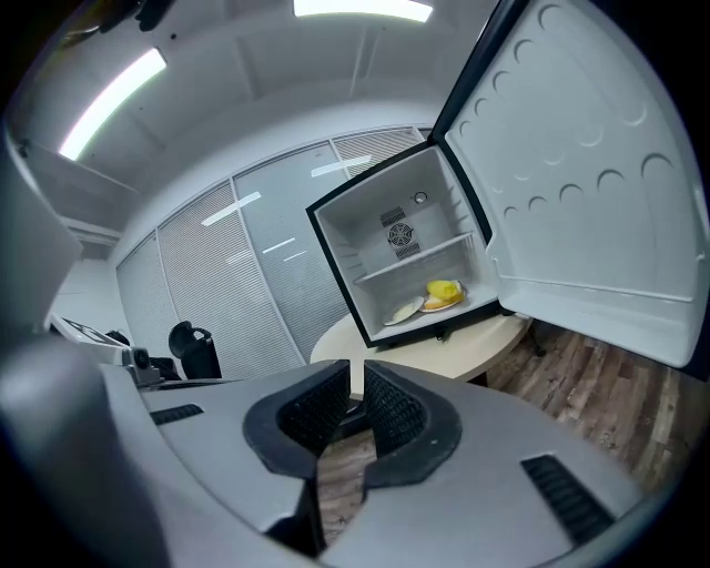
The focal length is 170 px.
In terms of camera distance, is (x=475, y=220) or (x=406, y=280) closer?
(x=475, y=220)

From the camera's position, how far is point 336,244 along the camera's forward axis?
0.500 meters

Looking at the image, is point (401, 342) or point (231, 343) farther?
point (231, 343)

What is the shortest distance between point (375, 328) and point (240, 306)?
1452 mm

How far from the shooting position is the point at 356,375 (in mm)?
422

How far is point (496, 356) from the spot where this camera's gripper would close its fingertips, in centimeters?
34.1

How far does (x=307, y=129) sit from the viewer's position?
1495 millimetres

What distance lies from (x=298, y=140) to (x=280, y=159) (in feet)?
1.034

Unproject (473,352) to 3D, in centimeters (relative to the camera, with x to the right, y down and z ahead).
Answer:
(25.2, 15.8, 30.2)

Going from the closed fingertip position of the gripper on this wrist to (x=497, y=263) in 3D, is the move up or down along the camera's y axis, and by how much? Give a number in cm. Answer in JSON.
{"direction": "up", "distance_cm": 8.3}

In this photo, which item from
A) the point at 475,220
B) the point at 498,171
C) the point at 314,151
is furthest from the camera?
the point at 314,151

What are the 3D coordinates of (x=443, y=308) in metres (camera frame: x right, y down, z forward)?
(0.238, 0.081, 0.425)

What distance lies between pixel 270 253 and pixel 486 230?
61.78 inches

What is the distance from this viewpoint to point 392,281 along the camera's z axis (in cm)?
64.0

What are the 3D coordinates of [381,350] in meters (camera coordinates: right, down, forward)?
(0.077, 0.222, 0.499)

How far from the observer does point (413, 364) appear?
0.368 meters

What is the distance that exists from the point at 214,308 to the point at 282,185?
1393 mm

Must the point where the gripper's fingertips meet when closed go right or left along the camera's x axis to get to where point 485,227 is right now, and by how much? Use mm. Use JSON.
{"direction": "right", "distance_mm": 280}

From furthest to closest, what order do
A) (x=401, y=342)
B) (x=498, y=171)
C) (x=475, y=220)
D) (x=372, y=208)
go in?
(x=372, y=208) → (x=401, y=342) → (x=475, y=220) → (x=498, y=171)

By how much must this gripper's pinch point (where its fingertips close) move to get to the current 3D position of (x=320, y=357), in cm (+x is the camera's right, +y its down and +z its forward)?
(-13.9, 26.2, 51.9)

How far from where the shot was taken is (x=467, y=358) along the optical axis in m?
0.294

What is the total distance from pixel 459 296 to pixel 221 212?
2.055 m

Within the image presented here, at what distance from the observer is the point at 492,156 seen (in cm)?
20.1

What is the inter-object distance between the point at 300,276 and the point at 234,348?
3.229ft

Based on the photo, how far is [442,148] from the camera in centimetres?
29.7

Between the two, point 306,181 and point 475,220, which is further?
point 306,181

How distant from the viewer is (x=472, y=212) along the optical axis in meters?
0.335
